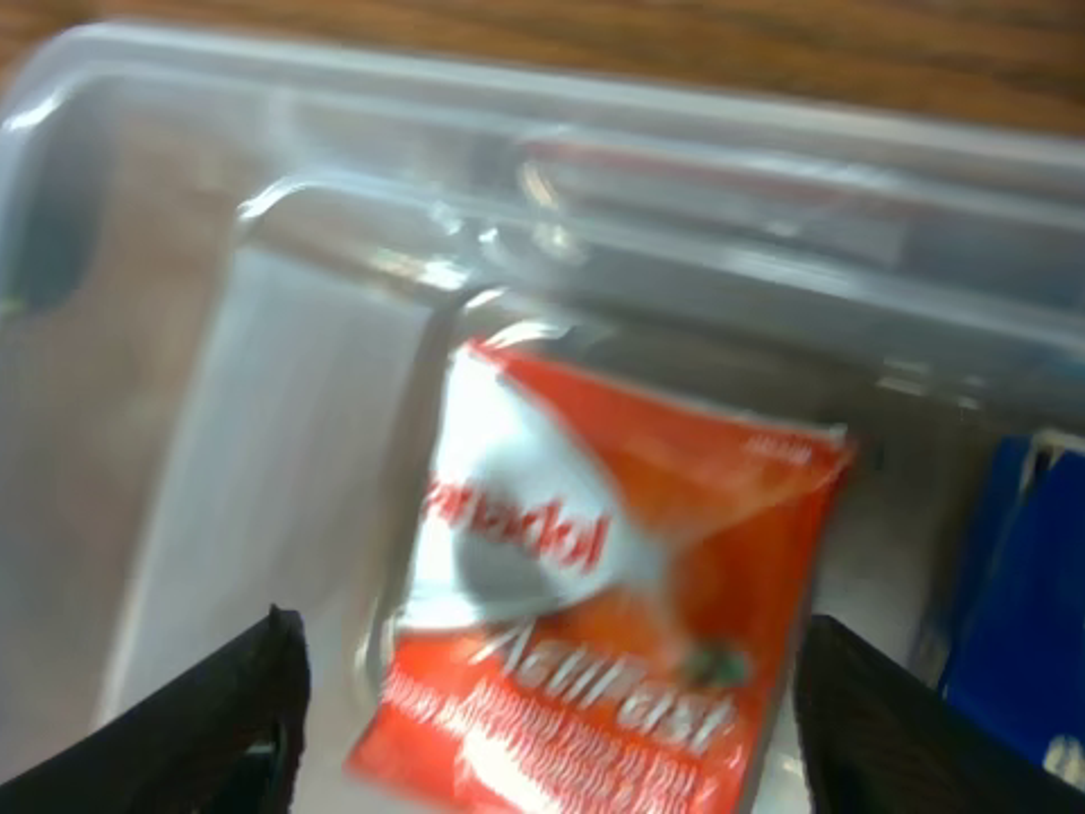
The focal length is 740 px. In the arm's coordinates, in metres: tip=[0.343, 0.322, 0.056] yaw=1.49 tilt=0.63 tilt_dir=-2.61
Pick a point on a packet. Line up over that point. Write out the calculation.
Packet: pixel (627, 505)
Spot straight below the gripper: (604, 637)
Error right in the picture ≈ 0.003 m
Error up in the picture ≈ 0.020 m
Picture right, in the arm's axes = (cos(yaw), sin(yaw)) = (cos(1.49), sin(1.49)) = (0.081, 0.997)
Picture up, in the arm's axes = (-sin(yaw), cos(yaw)) = (-0.997, 0.081)
Move = error right × picture right + error up × picture up = 0.003 × (0.081, 0.997) + 0.020 × (-0.997, 0.081) = (-0.020, 0.005) m
New position = tip + move = (0.343, 0.322) + (-0.020, 0.005) = (0.323, 0.327) m
Length of the move = √((-0.020)² + 0.005²) = 0.021 m
Lined up before the move (within 0.02 m)? 0.021 ≥ 0.02, so no
